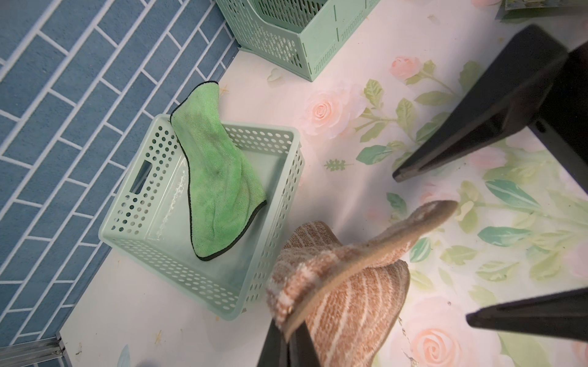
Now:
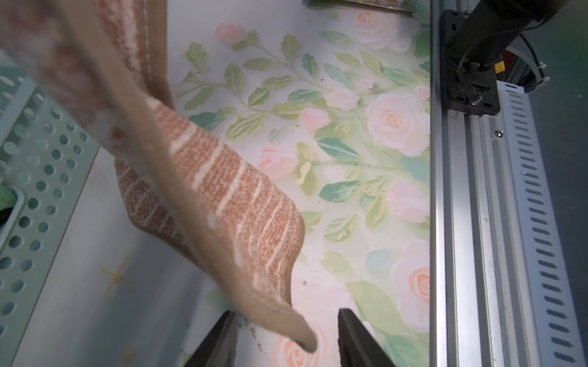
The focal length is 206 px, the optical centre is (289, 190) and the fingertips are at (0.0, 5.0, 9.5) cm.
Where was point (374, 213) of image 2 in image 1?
[544, 266]
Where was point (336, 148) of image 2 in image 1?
[508, 192]
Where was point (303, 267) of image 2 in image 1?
[450, 291]
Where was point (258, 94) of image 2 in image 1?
[427, 129]
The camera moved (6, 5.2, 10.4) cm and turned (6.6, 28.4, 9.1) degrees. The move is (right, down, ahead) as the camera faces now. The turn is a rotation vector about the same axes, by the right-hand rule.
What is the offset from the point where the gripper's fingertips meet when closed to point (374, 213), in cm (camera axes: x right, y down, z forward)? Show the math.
In image 1: (544, 266)
Lens distortion: small, but non-square pixels can throw off triangulation
Depth by eye ≈ 21.7 cm
Right of the camera ≈ 9.0 cm
Down from the camera ≈ 2.2 cm
Offset = (right, down, depth) − fingertips = (9.0, 2.2, 21.7) − (0.0, 5.0, 9.5) = (9.0, -2.8, 12.2) cm
Between the fingers? no
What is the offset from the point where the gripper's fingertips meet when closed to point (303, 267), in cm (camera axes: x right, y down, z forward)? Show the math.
In image 1: (450, 291)
Lens distortion: small
Corrected for the turn = (450, 291) rotated by (-6.6, -28.4, -9.1) degrees = (340, 280)
Shift in x = 340 − 303 = 37 px
Pixels from centre = 340 − 289 = 51 px
Depth = (focal length × move right − pixels from centre × move ahead) / shift = (206 × 6 − 51 × 10.4) / 37 = (1236 − 530.4) / 37 = 705.6 / 37 = 19.1 cm
Right of the camera ≈ 1.3 cm
Down from the camera ≈ 6.7 cm
Offset = (right, down, depth) − fingertips = (1.3, 6.7, 19.1) − (0.0, 5.0, 9.5) = (1.3, 1.7, 9.6) cm
Between the fingers? no
